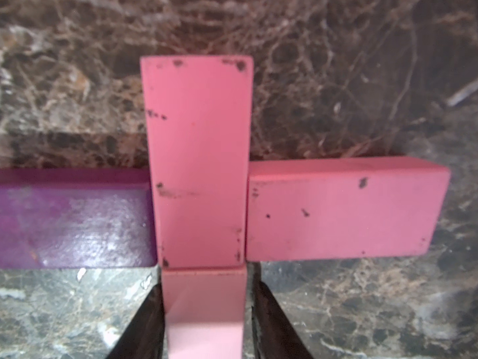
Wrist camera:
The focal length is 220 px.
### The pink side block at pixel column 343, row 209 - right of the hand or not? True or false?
True.

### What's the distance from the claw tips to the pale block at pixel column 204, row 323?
1.3 centimeters.

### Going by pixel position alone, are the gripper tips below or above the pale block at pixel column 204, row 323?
Above.

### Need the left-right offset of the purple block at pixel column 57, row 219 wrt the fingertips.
Left: 4.8 centimeters.

